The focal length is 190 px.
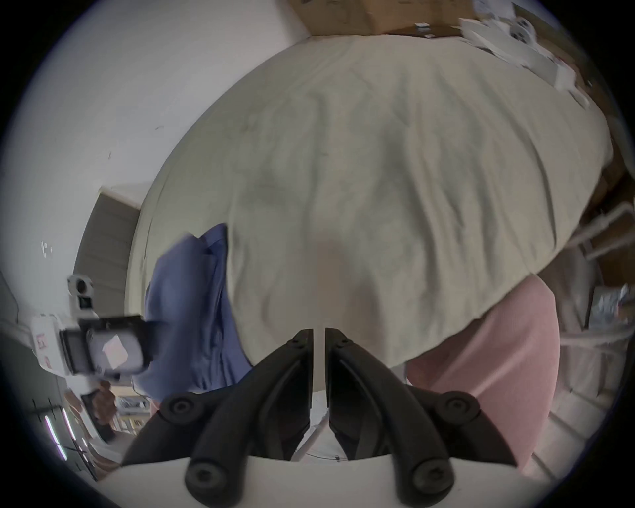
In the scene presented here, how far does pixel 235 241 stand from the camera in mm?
201

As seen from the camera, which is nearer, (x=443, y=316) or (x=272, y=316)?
(x=443, y=316)

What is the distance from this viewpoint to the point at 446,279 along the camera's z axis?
0.338 feet

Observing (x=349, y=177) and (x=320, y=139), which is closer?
(x=349, y=177)

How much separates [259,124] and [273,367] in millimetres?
350

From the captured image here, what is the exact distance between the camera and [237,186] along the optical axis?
0.233m

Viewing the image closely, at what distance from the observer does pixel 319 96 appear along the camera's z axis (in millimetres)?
219

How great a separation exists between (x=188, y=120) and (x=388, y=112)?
111.2cm

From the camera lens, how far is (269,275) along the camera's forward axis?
16.8cm

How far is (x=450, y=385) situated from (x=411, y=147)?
193 mm

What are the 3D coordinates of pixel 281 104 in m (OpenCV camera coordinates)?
(-0.063, -0.264, 0.260)

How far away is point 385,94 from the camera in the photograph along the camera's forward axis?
166 millimetres

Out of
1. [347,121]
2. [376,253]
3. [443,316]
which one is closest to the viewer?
[443,316]

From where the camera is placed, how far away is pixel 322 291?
5.55 inches

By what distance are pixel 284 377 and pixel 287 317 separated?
0.282 feet

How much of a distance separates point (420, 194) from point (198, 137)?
0.698 metres

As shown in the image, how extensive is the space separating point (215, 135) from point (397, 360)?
0.558 metres

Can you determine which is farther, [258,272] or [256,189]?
[256,189]

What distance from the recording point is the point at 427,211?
0.117 m

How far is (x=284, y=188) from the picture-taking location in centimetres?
18.8

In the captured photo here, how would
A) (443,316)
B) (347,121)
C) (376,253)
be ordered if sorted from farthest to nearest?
(347,121)
(376,253)
(443,316)

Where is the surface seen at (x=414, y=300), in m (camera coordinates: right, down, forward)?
(0.063, 0.030, 0.110)

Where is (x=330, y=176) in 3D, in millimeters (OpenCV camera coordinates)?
(12, -72, 166)
